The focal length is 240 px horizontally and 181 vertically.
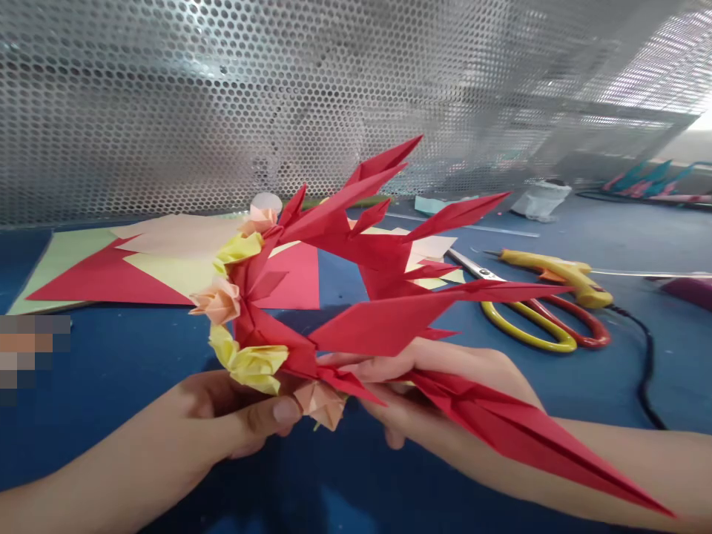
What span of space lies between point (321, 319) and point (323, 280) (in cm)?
7.2

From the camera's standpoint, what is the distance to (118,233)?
298 mm

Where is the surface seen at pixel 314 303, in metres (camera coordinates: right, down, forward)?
(-0.047, 0.054, 0.259)

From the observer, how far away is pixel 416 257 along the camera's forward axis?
15.06 inches

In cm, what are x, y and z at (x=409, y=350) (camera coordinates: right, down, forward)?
(2.4, 5.2, 11.8)

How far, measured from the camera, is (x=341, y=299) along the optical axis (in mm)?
272

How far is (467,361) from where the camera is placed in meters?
0.117

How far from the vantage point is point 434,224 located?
18.2 cm

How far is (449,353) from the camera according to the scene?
11.9 centimetres

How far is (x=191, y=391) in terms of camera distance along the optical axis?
0.379 feet

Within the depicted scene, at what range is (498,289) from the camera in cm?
16.0

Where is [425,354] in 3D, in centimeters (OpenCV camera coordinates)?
(3.1, 5.3, 11.7)

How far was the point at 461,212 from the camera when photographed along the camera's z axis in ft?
0.568
